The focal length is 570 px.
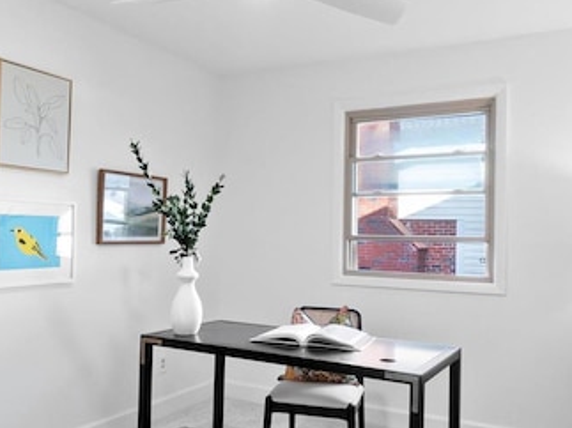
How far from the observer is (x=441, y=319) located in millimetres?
3551

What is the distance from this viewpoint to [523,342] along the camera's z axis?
330 cm

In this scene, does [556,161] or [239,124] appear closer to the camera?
[556,161]

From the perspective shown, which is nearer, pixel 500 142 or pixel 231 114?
pixel 500 142

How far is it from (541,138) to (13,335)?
3.09 m

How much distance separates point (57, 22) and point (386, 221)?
7.59 feet

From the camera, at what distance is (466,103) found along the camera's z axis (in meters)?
3.61

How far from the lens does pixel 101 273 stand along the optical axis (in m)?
3.47

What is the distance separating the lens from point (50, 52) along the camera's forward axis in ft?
10.5

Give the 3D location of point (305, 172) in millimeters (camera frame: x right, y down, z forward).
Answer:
(145, -290, 4129)

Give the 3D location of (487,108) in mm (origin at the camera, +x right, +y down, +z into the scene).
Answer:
(1259, -649, 3573)

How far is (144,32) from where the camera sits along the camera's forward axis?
3.66 meters

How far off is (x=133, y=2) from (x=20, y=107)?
1128mm

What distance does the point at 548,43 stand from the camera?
3.34 metres

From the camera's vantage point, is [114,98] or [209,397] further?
[209,397]

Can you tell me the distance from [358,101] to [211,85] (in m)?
1.19

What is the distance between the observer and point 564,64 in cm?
329

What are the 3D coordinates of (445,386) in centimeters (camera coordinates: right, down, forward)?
(102, 110, 355)

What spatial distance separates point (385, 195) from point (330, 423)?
1.58 meters

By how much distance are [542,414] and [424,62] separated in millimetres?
2278

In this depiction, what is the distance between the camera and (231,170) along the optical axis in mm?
4459
